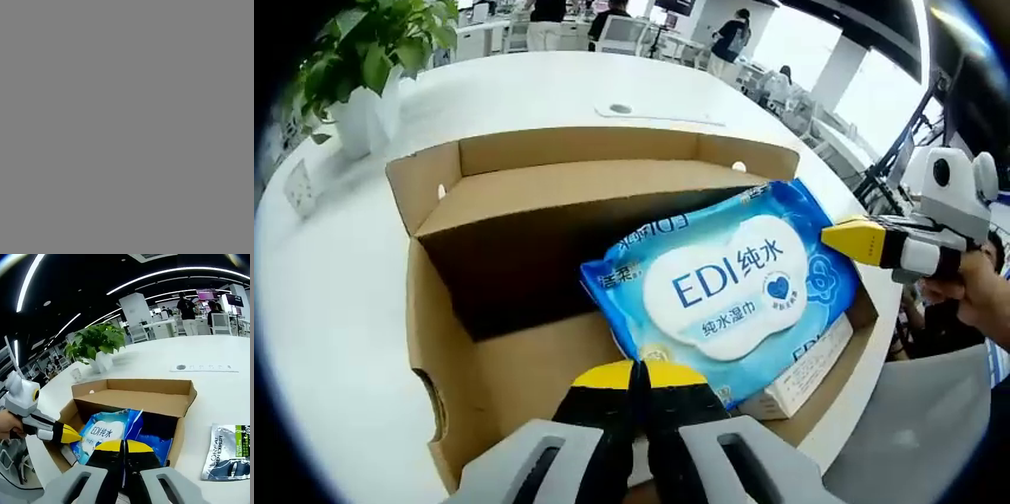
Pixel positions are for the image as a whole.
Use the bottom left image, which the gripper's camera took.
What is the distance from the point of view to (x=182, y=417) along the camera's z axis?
12.6 cm

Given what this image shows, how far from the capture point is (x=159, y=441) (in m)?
0.151

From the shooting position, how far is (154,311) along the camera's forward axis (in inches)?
200.21

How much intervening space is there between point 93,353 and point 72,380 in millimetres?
404

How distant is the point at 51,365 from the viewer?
4.812 m

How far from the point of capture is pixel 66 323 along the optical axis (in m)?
4.546

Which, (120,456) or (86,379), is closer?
(120,456)

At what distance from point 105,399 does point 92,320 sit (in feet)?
20.421

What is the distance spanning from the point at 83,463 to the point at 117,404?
133mm

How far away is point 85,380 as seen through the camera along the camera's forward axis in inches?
26.43

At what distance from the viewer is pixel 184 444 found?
0.530ft

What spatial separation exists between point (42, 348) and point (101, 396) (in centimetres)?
663.9

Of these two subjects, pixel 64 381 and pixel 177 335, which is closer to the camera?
pixel 64 381

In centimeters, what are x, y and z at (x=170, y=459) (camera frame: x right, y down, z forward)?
(5.0, 8.5, 8.8)

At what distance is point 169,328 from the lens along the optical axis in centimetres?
277.7

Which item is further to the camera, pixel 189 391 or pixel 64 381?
pixel 64 381

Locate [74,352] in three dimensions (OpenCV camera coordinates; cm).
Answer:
(-28.2, -15.3, 56.6)

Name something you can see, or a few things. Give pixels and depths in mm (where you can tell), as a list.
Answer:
- silver sachet (235, 451)
- potted plant (97, 347): 569 mm
